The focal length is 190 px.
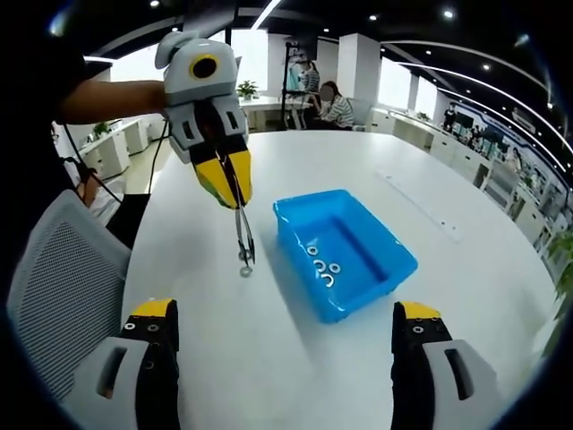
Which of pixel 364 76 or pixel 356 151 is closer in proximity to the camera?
pixel 356 151

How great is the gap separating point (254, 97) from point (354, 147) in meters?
2.69

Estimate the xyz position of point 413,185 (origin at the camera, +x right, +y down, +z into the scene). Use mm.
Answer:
(353, -94, 442)

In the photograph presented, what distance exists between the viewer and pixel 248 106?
1.86 m

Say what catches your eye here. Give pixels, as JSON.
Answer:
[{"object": "tweezers", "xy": [244, 235]}]

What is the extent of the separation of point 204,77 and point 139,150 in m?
4.14

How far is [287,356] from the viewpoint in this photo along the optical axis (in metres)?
0.15

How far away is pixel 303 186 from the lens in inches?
15.45

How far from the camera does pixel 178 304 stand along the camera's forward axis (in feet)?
0.59

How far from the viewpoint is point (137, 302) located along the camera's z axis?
16.9 centimetres

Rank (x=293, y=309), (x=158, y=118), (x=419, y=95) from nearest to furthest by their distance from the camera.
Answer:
(x=293, y=309) < (x=158, y=118) < (x=419, y=95)

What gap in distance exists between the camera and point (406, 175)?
19.43 inches

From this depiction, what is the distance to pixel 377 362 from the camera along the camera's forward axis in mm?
137

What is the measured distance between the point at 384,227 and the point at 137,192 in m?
2.43

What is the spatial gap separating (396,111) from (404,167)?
4687mm

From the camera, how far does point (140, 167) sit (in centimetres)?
226.4

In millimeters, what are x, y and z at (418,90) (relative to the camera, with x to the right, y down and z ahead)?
(3820, -3741, 3539)

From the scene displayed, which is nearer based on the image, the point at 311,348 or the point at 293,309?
the point at 311,348
